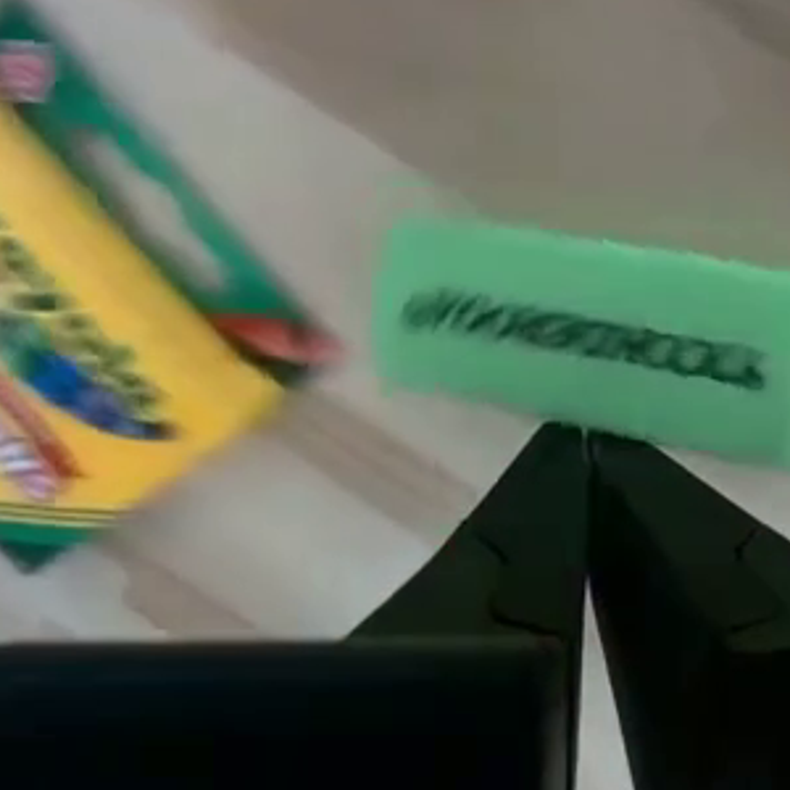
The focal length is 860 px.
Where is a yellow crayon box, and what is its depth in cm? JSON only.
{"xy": [30, 364], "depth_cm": 14.7}
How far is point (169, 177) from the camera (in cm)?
12.7
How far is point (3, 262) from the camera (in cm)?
13.6
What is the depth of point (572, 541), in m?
0.07
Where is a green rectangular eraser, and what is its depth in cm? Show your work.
Location: (680, 348)
Edge pixels: (616, 429), (642, 249)
Size in the image = sqrt((642 - 616)**2 + (429 - 249)**2) = 182 px
Real size ~ 2.1 cm
Distance = focal length * real size / size in the image = 860 * 2.1 / 182 = 9.9 cm
